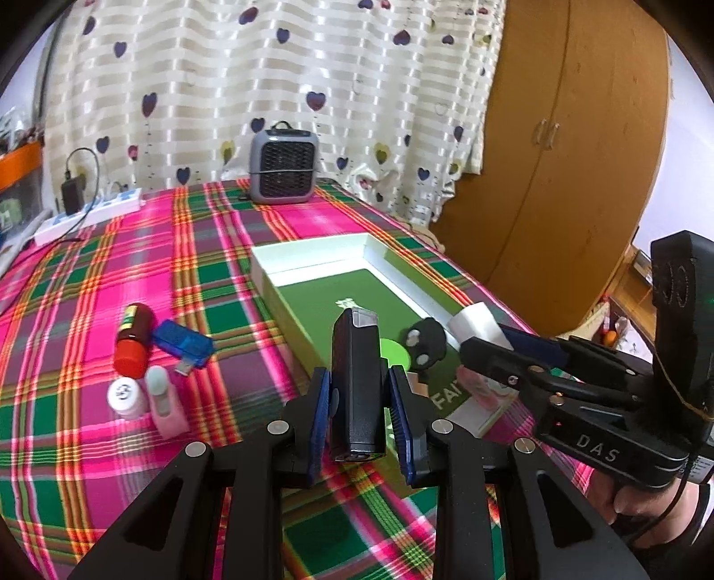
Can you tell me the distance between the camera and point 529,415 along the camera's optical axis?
19.7 centimetres

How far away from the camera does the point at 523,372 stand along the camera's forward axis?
0.115 m

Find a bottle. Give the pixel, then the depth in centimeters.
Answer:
(133,339), 15.0 centimeters

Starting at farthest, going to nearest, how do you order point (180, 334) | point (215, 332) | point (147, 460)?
point (215, 332) → point (180, 334) → point (147, 460)

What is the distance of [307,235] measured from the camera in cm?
36.8

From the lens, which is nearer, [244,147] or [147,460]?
[147,460]

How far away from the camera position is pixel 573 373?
0.134 metres

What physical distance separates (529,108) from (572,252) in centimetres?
52.1

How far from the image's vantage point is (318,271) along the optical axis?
29.9 centimetres

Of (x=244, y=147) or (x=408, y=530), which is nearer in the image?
(x=408, y=530)

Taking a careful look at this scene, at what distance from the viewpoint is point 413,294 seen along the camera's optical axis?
0.953ft

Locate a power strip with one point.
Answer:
[93, 216]

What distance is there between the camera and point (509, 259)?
885mm

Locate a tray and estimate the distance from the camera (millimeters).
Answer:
(308, 255), 293 millimeters

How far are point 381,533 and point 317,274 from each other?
0.249 m

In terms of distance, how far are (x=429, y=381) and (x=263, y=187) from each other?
1.259ft

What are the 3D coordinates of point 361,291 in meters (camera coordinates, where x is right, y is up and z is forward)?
(0.005, 0.013, 0.288)

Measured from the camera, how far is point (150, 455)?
0.117 meters

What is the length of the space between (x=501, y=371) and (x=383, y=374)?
63 millimetres

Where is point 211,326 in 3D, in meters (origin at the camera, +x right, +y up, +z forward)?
(-0.124, -0.020, 0.213)

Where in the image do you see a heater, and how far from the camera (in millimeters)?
(284, 162), 397 millimeters
